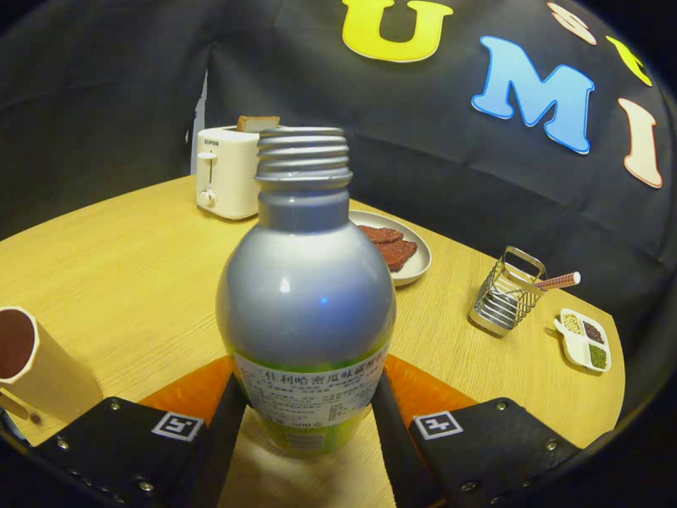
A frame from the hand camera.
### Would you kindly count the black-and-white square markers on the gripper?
There are two square markers on the gripper.

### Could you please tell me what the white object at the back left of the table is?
A toaster

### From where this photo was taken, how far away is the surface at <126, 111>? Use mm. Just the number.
596

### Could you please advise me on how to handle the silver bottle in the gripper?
Keep it upright, as it's open

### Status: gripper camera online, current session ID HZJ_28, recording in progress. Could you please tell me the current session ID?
HZJ_28

